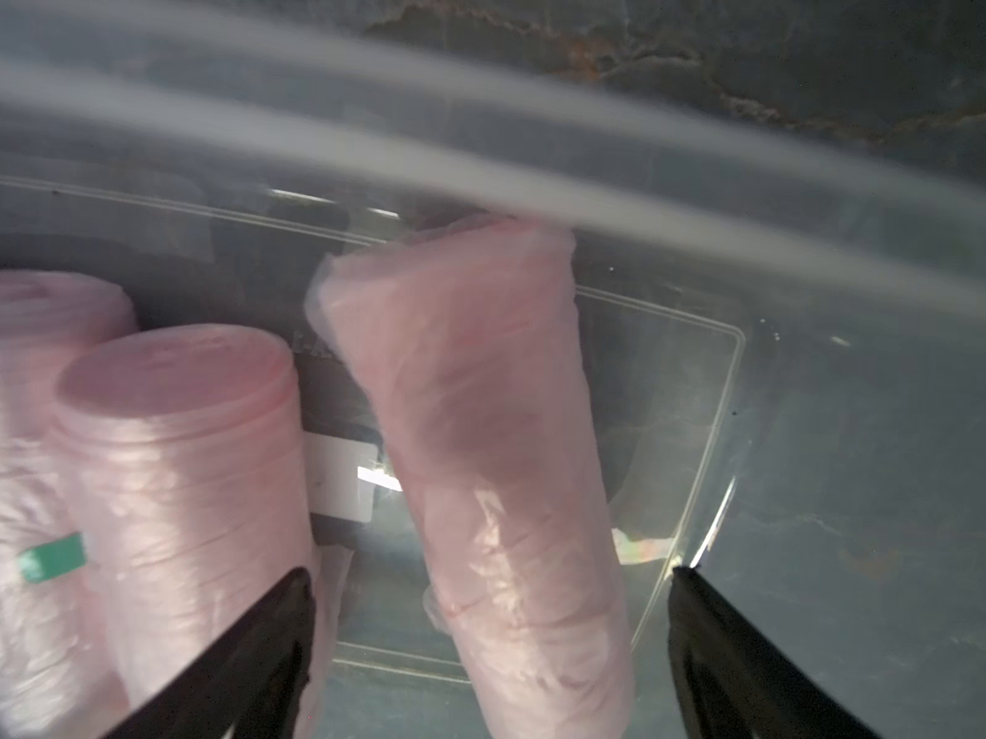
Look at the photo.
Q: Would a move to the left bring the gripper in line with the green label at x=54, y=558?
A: Yes
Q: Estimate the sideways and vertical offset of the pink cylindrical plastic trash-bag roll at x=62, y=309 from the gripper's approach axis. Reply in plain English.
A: Move the gripper 10.0 centimetres left and 5.5 centimetres up.
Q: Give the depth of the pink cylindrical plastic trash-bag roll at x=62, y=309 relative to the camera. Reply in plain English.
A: Looks like 9.7 centimetres.
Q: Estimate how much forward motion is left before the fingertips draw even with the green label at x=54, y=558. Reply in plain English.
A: Approximately 0.9 centimetres.
